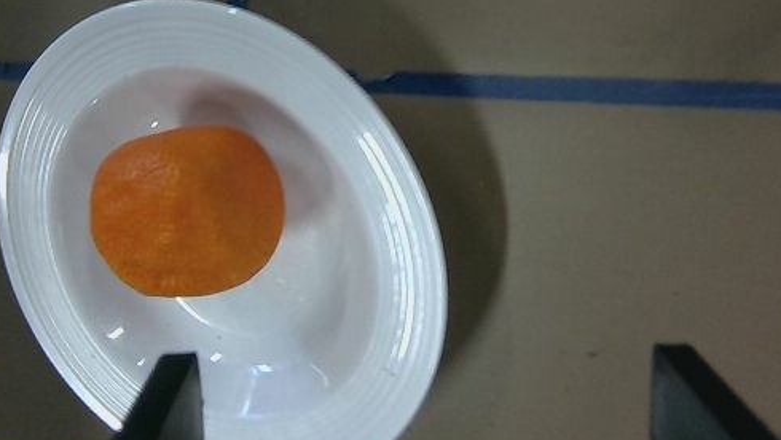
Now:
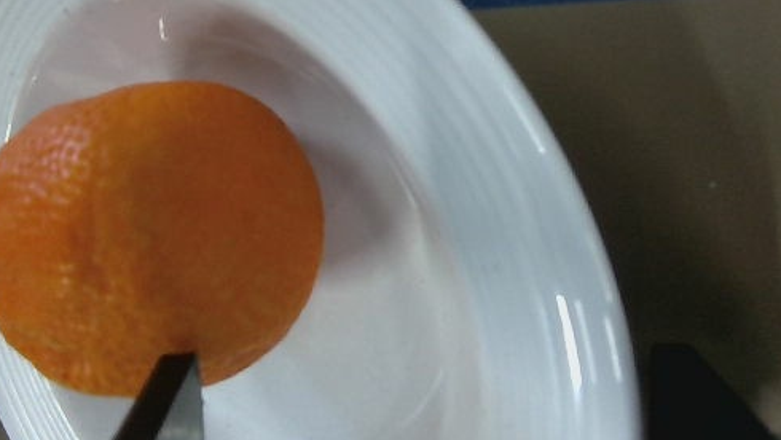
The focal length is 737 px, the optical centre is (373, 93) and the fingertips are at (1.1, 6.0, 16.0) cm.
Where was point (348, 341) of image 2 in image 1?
[288, 270]
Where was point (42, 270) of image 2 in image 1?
[158, 229]
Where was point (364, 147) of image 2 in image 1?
[307, 161]
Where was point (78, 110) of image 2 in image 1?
[169, 145]
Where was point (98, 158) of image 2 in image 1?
[191, 173]
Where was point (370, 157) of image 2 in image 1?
[311, 166]
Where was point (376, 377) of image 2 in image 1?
[305, 289]
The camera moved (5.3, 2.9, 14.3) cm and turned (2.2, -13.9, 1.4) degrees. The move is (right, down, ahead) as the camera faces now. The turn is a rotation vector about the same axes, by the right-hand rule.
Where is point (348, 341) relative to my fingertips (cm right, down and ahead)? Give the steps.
Same point in image 1: (288, 270)
Lens distortion: small
Corrected for the turn = (288, 270) rotated by (-2.2, 13.9, -1.4) degrees = (473, 301)
Disparity in x = 473 - 348 = 125 px
Pixels from centre = 473 - 373 = 100 px
Depth = (focal length * move right - pixels from centre * move ahead) / disparity = (737 * 5.3 - 100 * 14.3) / 125 = (3906.1 - 1430) / 125 = 2476.1 / 125 = 19.8 cm
Right of the camera = (x - centre x) * depth / focal length = (348 - 373) * 19.8 / 737 = -0.7 cm
Down from the camera = (y - centre y) * depth / focal length = (341 - 93) * 19.8 / 737 = 6.7 cm
Offset = (right, down, depth) - fingertips = (-0.7, 6.7, 19.8) - (1.1, 6.0, 16.0) = (-1.8, 0.7, 3.8) cm
Would the fingertips close on that exact spot? no
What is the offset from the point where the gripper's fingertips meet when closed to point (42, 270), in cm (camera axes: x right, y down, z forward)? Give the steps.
Same point in image 1: (158, 229)
Lens distortion: small
Corrected for the turn = (158, 229) rotated by (-2.2, 13.9, -1.4) degrees = (345, 256)
Disparity in x = 345 - 42 = 303 px
Pixels from centre = 345 - 373 = -28 px
Depth = (focal length * move right - pixels from centre * move ahead) / disparity = (737 * 5.3 - (-28) * 14.3) / 303 = (3906.1 - (-400.4)) / 303 = 4306.5 / 303 = 14.2 cm
Right of the camera = (x - centre x) * depth / focal length = (42 - 373) * 14.2 / 737 = -6.4 cm
Down from the camera = (y - centre y) * depth / focal length = (270 - 93) * 14.2 / 737 = 3.4 cm
Offset = (right, down, depth) - fingertips = (-6.4, 3.4, 14.2) - (1.1, 6.0, 16.0) = (-7.5, -2.6, -1.8) cm
Would the fingertips close on that exact spot? no
